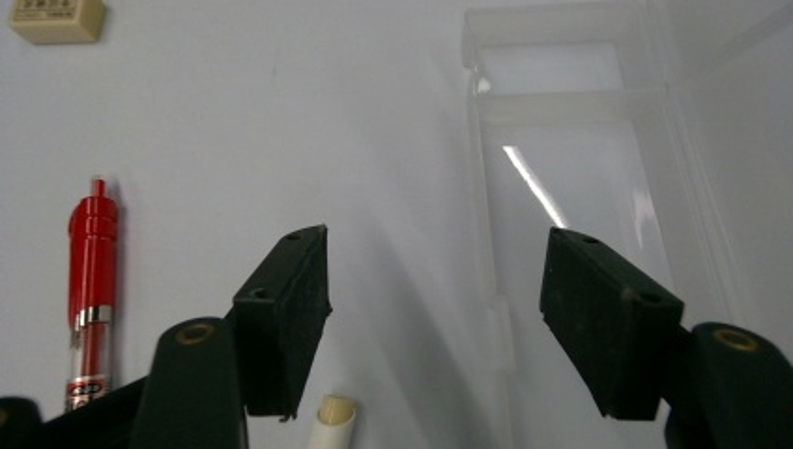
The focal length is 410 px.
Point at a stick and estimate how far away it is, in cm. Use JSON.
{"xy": [335, 421], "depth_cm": 12.8}
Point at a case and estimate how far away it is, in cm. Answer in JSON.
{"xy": [571, 188], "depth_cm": 15.7}
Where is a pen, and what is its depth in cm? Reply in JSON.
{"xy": [90, 281], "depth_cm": 14.4}
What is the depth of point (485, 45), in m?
0.180
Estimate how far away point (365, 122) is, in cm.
17.0
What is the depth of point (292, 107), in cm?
17.4
